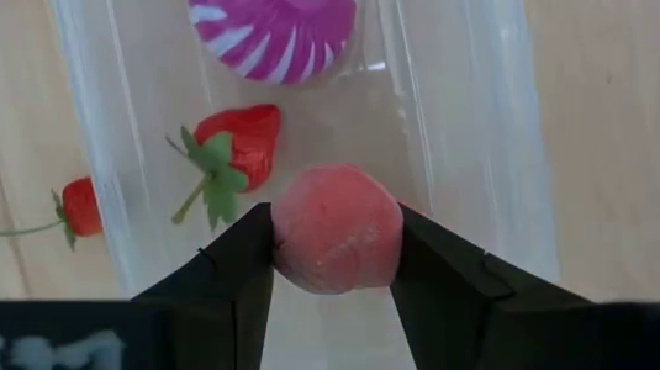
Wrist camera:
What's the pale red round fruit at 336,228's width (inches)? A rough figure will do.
The pale red round fruit at 336,228: about 1 in.
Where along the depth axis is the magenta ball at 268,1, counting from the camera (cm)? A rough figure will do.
Looks like 11 cm.
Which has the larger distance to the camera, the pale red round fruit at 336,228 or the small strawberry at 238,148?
The farther one is the small strawberry.
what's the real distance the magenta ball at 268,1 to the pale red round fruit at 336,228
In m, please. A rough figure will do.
That's roughly 0.07 m.
